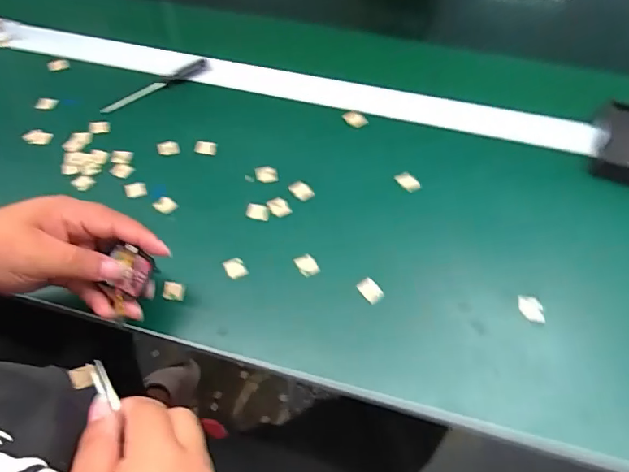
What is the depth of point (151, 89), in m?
0.548
